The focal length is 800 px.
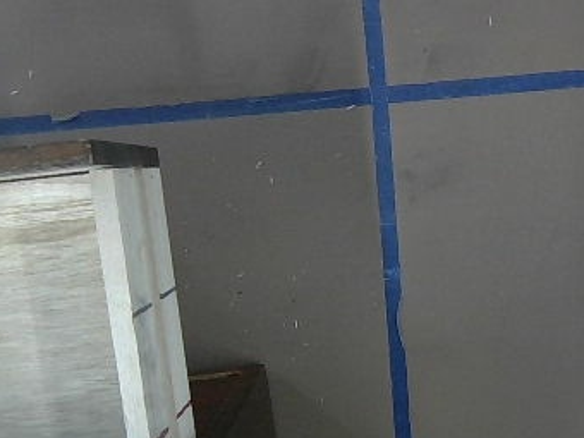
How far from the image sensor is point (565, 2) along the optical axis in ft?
1.434

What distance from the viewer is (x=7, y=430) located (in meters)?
0.371

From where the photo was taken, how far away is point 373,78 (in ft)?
1.492

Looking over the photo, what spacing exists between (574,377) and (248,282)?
0.670 feet

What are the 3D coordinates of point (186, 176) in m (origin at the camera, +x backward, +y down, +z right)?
(-0.475, -0.025, -0.060)

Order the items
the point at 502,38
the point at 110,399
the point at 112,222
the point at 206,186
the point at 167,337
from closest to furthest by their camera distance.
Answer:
the point at 112,222 → the point at 167,337 → the point at 110,399 → the point at 502,38 → the point at 206,186

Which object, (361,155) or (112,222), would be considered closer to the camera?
(112,222)

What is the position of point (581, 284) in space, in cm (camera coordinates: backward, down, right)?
(-45.5, 3.8, 17.0)

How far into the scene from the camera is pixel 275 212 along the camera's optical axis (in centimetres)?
47.1

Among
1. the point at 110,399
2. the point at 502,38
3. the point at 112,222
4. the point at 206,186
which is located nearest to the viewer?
the point at 112,222

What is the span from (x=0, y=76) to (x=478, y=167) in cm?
27.7

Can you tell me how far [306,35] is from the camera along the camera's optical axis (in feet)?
1.497

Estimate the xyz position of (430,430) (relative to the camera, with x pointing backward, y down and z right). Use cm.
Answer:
(-47.6, 12.9, 8.4)

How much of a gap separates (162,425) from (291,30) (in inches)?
9.24

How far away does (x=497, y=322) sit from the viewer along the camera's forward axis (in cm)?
46.3

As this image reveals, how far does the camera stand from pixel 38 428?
36.9 centimetres

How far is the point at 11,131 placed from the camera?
483 millimetres

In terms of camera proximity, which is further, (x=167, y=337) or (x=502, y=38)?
(x=502, y=38)

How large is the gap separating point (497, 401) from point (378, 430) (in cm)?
7.5

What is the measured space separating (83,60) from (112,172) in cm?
18.1

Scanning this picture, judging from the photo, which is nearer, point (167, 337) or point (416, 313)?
point (167, 337)

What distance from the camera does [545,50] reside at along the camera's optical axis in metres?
0.442

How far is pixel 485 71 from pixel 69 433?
0.287 metres
